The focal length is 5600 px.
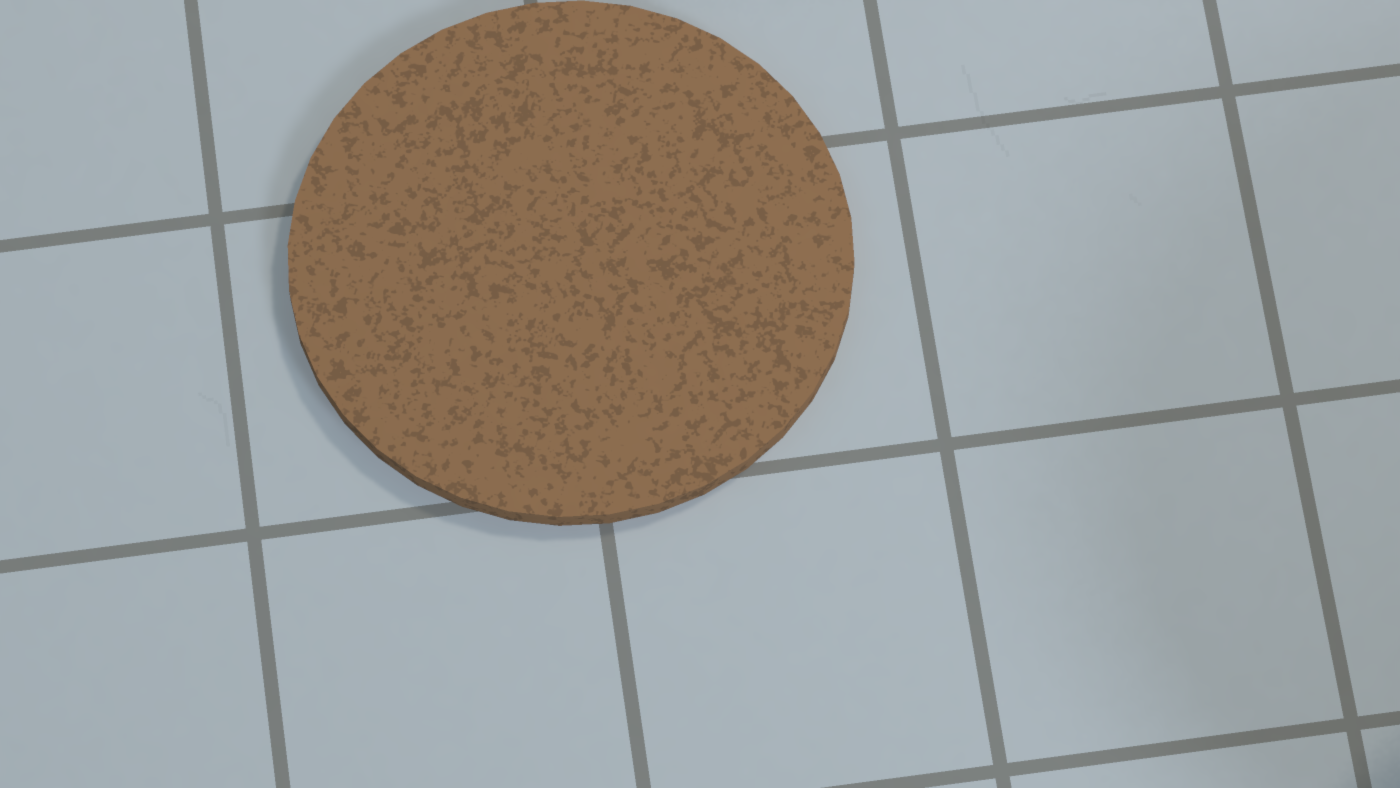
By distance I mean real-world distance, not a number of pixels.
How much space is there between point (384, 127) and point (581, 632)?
0.317 feet

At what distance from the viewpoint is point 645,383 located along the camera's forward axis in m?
0.937

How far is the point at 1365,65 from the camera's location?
0.964 meters

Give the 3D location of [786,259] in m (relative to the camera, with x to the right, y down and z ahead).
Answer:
(0.015, -0.023, 0.945)

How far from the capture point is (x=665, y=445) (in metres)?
0.932

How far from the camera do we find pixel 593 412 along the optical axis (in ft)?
3.066

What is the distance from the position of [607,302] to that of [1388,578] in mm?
138

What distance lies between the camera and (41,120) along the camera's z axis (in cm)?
96.0

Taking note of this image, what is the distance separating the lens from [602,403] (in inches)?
36.81

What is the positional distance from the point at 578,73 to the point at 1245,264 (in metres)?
0.118

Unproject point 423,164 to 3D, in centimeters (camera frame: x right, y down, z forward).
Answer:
(-4.7, -3.9, 95.2)

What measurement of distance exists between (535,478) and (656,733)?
0.158 feet

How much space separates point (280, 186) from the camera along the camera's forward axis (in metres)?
0.955

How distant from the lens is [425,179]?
95.1 centimetres

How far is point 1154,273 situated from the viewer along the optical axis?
0.949 m

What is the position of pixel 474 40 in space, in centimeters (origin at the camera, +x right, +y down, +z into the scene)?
(-3.9, -6.1, 96.2)

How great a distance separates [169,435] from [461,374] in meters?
0.050

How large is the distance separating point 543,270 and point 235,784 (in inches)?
4.05
